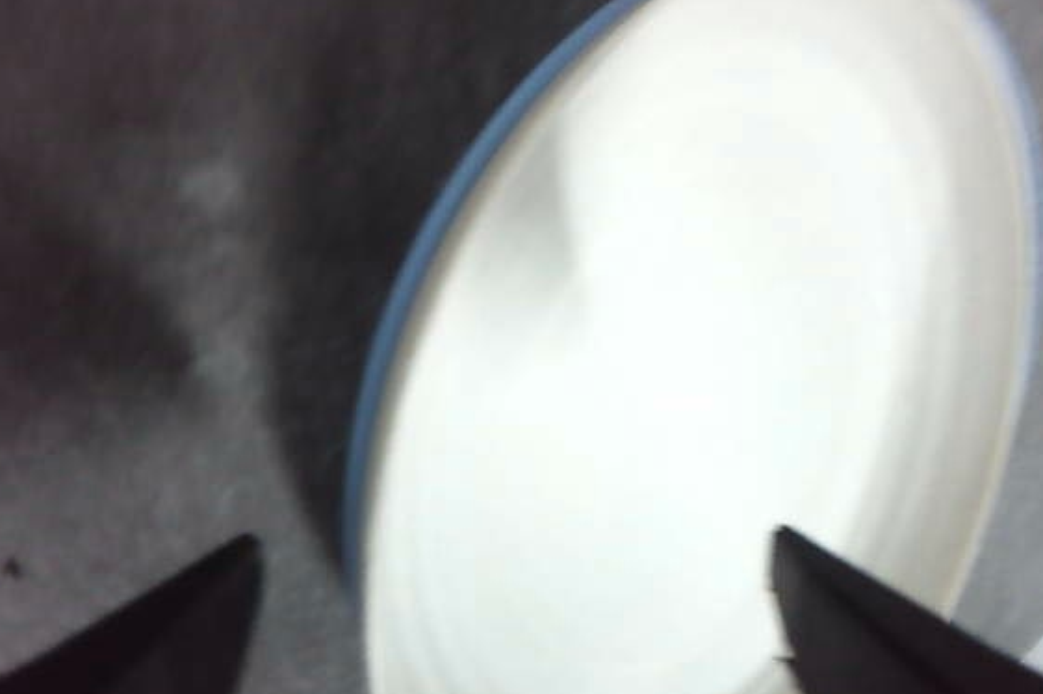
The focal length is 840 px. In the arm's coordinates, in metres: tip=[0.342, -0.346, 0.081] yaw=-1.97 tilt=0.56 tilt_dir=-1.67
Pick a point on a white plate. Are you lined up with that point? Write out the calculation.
White plate: at (713, 303)
Spot straight below the gripper: (407, 470)
Gap right in the image ≈ 0.077 m
Gap up in the image ≈ 0.026 m
Image right, in the arm's axes = (cos(yaw), sin(yaw)) = (cos(-1.97), sin(-1.97)) = (-0.389, -0.921)
Image up, in the arm's axes = (-sin(yaw), cos(yaw)) = (0.921, -0.389)
Move = gap right · image right + gap up · image up = 0.077 · (-0.389, -0.921) + 0.026 · (0.921, -0.389) = (-0.006, -0.081) m
Goal = tip + move = (0.342, -0.346) + (-0.006, -0.081) = (0.336, -0.427) m
Distance to move = √((-0.006)² + (-0.081)²) = 0.081 m
Lined up (within 0.02 m)? 0.081 ≥ 0.02, so no
